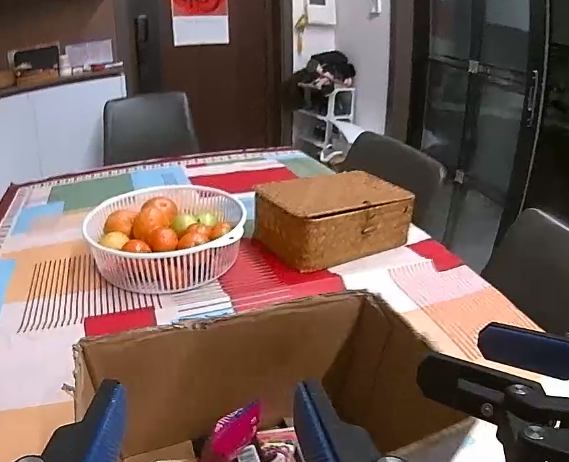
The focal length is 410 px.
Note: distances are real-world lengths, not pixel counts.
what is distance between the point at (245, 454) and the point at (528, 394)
27 centimetres
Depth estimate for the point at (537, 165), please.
139 centimetres
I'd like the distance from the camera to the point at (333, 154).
228 centimetres
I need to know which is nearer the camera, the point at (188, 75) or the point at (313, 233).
The point at (313, 233)
